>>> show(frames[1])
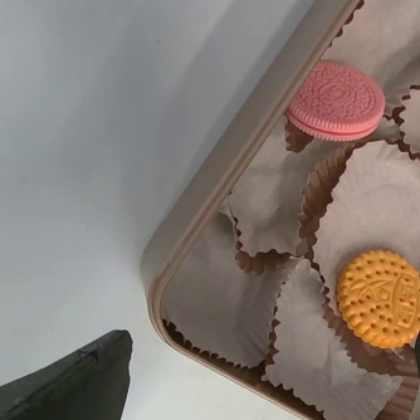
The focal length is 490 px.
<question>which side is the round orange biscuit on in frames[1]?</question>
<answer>right</answer>
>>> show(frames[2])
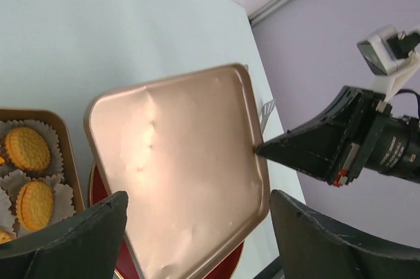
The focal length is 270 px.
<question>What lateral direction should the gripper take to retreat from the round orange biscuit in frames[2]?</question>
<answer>right</answer>
